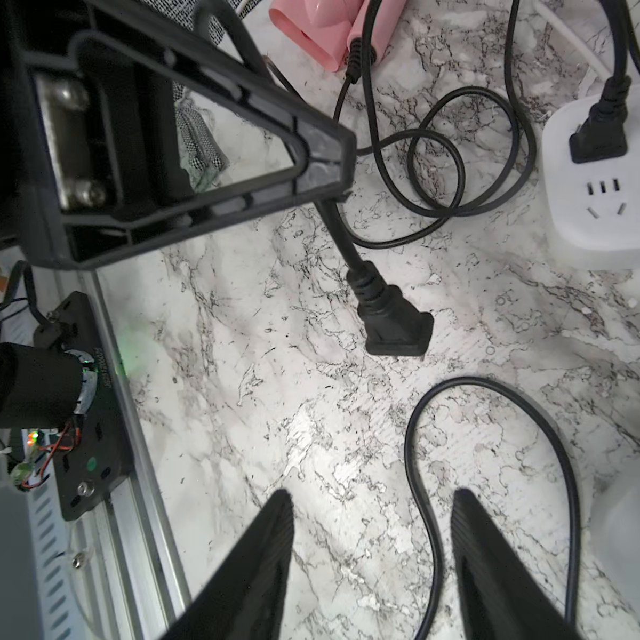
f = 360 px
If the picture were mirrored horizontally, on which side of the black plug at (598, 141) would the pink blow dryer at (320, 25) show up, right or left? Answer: right
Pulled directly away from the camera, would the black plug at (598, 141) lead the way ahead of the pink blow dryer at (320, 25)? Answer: no
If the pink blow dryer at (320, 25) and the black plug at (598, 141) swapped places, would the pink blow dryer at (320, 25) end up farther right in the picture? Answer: yes
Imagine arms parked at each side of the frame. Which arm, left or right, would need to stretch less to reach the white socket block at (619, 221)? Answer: right
